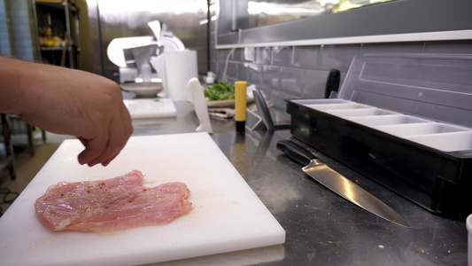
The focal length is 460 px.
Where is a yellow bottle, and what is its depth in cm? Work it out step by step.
Pixel: (240, 105)
Opposite edges: (240, 82), (240, 132)
Apparent span = 132 - 82 = 50 px
Physical span ≈ 12.6 cm
Distance from the camera = focal length · physical span / apparent span = 460 · 12.6 / 50 = 115.9 cm
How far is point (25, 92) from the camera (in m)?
0.62
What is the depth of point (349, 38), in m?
1.13
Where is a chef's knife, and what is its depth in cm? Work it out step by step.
Pixel: (339, 183)
Opposite edges: (277, 144), (408, 225)
Apparent span = √((408 - 277)² + (225 - 144)²) = 154 px
Physical span ≈ 26.5 cm
Distance from the camera = focal length · physical span / apparent span = 460 · 26.5 / 154 = 79.2 cm
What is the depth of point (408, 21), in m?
0.95
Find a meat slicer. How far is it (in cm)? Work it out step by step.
Pixel: (142, 52)
Opposite edges: (117, 66), (173, 34)
Apparent span = √((173 - 117)² + (66 - 34)²) = 64 px
Physical span ≈ 32.4 cm
Distance from the camera = focal length · physical span / apparent span = 460 · 32.4 / 64 = 232.9 cm
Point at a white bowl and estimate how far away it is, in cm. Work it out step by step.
Pixel: (143, 89)
Opposite edges: (119, 86), (161, 89)
Apparent span = √((161 - 119)² + (89 - 86)²) = 42 px
Physical span ≈ 17.0 cm
Distance from the camera = focal length · physical span / apparent span = 460 · 17.0 / 42 = 186.2 cm
